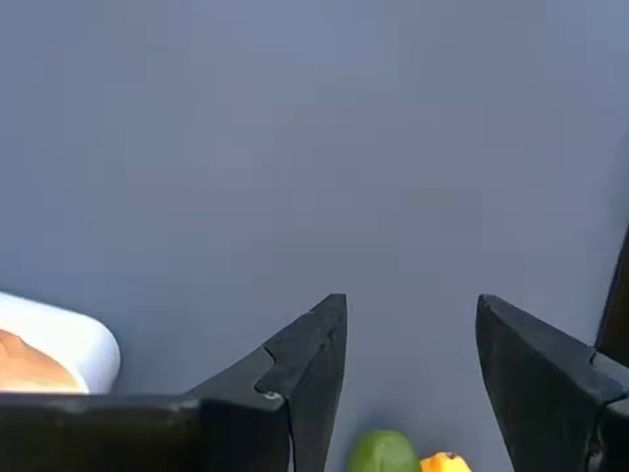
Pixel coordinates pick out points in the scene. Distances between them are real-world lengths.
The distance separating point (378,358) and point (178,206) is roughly 148 millimeters.
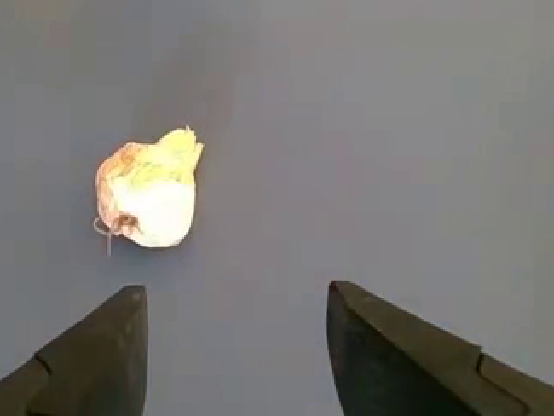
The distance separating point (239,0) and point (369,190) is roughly 140 millimeters.
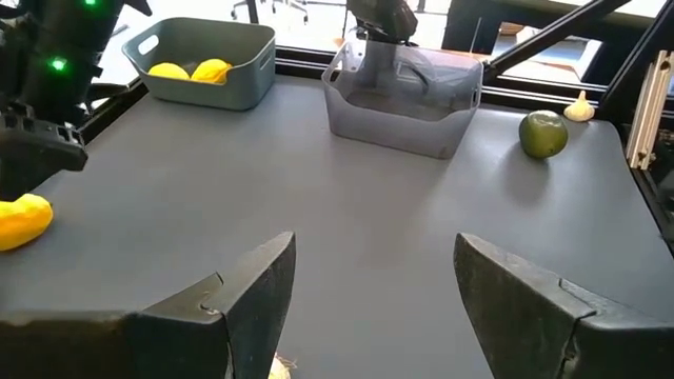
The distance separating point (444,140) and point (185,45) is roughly 468 millimeters.
